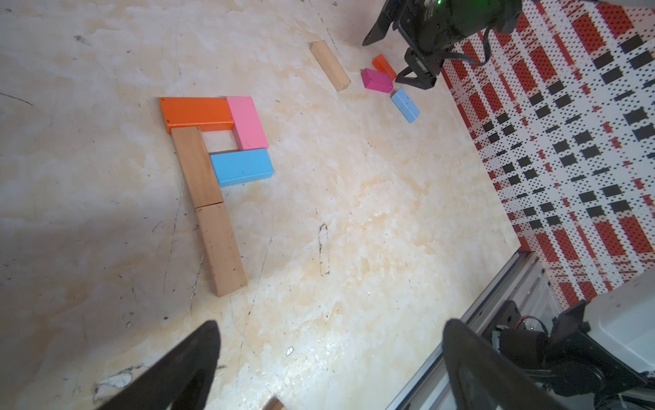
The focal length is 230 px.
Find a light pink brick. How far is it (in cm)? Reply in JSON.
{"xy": [247, 122], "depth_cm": 25.2}
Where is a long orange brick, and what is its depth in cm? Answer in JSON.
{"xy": [196, 113], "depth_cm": 22.6}
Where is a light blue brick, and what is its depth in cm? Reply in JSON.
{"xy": [241, 166], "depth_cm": 23.4}
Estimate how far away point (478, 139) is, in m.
0.603
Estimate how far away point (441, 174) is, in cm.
44.7
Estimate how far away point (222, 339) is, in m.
0.196
